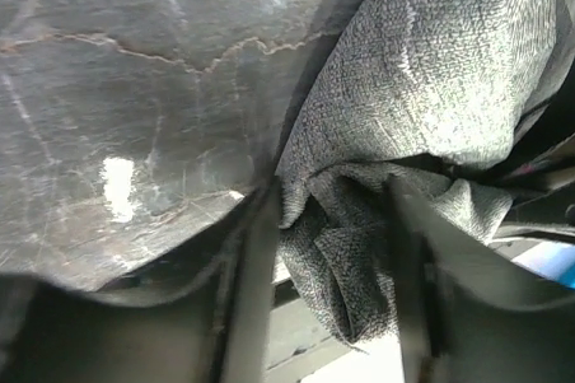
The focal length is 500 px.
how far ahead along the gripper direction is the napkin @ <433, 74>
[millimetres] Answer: 11 mm.
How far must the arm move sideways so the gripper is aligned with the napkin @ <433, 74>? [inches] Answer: Right 1.0 in.
